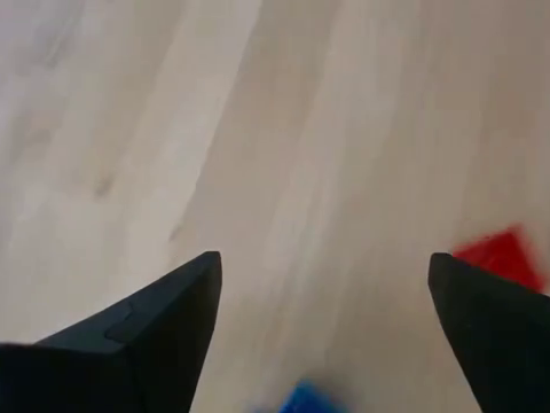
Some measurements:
Measured left/right from the fingertips, the small red block at (497, 254) sits 85mm right.
Looking down the gripper's axis, the fingertips are behind the small red block at (497, 254) by 57mm.
